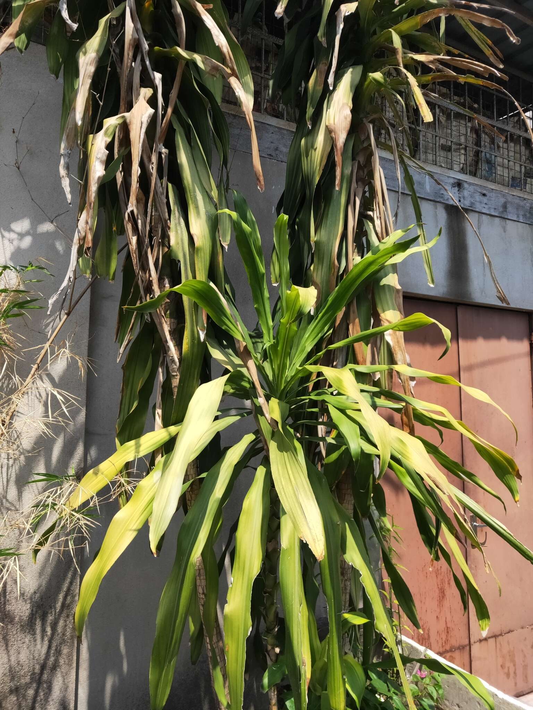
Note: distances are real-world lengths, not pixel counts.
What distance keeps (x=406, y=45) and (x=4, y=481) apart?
5.99 feet

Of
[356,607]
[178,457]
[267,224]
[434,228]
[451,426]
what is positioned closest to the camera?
[178,457]

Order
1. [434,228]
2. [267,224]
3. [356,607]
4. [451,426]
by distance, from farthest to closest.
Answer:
[434,228]
[267,224]
[356,607]
[451,426]

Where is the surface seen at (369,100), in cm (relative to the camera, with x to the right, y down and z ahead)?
(31, -76, 164)

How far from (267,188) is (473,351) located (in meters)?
1.42

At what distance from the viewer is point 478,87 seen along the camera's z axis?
311 cm

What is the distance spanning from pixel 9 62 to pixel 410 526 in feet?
7.94

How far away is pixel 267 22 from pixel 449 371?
1.85 meters

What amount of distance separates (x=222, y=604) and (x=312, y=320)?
1135mm

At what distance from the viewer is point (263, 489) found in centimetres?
119

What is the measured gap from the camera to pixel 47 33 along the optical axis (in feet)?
5.98

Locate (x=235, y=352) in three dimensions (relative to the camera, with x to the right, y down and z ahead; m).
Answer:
(-0.08, -0.01, 1.46)

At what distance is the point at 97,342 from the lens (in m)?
1.84

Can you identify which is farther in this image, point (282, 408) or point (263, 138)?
point (263, 138)

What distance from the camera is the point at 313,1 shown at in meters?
1.95

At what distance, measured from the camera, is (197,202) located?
52.0 inches

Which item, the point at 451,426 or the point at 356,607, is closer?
the point at 451,426

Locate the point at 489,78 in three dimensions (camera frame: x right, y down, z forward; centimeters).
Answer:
(136, -169, 333)

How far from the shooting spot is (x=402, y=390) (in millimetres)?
2480

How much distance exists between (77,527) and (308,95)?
1452mm

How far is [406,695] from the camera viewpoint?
1.08 m

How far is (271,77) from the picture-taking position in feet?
6.21

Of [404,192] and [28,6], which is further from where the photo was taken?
[404,192]
